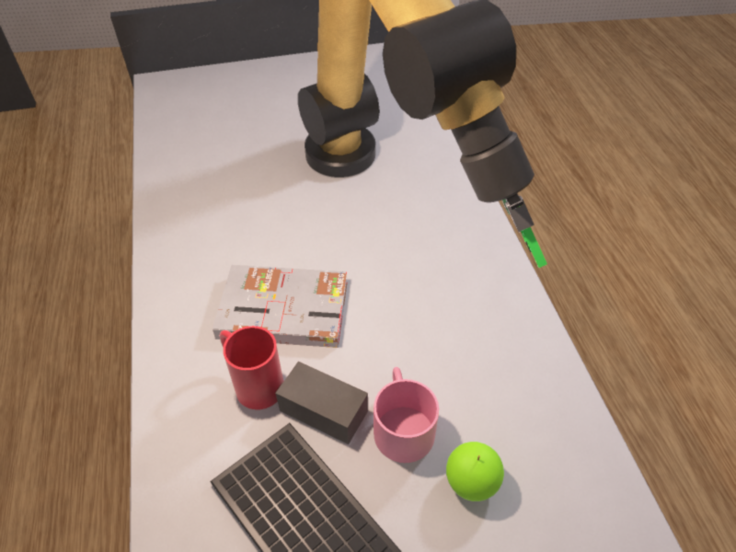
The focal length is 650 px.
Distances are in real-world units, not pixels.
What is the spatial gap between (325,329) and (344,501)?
0.265 meters

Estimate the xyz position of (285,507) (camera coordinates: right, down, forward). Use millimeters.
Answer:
(-105, 294, 824)

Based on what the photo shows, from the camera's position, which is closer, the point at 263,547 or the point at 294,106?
the point at 263,547

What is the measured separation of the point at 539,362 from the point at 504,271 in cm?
18.3

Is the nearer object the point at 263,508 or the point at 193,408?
the point at 263,508

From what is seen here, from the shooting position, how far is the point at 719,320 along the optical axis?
207.8 centimetres

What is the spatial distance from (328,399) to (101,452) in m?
1.184

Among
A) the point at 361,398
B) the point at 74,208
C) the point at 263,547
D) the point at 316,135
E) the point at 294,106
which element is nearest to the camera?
the point at 263,547

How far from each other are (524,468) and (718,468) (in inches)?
46.50

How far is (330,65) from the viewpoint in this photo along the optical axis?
3.568 feet

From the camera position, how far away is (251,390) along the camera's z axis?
89.2 centimetres

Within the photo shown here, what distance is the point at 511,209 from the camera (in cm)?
79.3

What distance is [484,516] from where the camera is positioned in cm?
83.2

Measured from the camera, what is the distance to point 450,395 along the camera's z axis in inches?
37.28

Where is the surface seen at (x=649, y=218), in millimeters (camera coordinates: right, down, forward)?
(1032, -211, 2381)

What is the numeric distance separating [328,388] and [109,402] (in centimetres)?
124.1

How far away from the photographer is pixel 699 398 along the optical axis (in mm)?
1895

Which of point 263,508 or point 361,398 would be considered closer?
point 263,508

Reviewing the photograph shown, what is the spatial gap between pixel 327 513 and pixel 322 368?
0.227 metres

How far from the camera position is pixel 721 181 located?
2509 mm

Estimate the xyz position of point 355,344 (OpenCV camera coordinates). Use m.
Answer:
(-0.019, 0.106, 1.006)

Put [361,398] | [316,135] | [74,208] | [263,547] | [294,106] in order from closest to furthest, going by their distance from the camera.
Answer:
[263,547]
[361,398]
[316,135]
[294,106]
[74,208]

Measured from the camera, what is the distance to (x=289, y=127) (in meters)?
1.364
